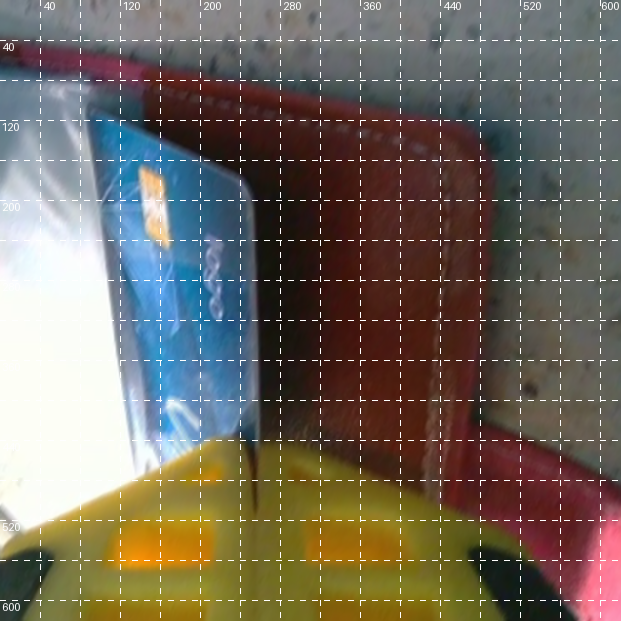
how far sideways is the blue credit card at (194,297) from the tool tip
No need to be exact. Probably 1 centimeter left.
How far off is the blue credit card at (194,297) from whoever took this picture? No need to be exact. Maybe 10 centimeters.
